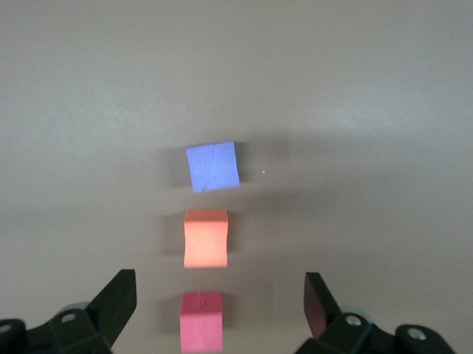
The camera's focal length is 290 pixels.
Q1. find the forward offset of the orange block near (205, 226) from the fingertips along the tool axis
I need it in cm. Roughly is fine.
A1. 22 cm

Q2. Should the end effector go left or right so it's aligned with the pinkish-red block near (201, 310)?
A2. Left

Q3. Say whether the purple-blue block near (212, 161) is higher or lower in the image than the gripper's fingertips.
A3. Higher

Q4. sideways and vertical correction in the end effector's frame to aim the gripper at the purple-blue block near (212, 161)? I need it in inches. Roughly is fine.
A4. 1 in to the left and 3 in up

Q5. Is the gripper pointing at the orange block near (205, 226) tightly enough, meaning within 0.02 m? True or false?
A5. False

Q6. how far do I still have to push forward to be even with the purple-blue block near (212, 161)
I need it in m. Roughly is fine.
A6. 0.21 m

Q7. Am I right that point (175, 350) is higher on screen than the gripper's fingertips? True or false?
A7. False

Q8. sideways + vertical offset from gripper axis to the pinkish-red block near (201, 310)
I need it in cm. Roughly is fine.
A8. 4 cm to the left and 15 cm down

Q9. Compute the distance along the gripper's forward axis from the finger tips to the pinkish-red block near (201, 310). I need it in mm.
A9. 240 mm

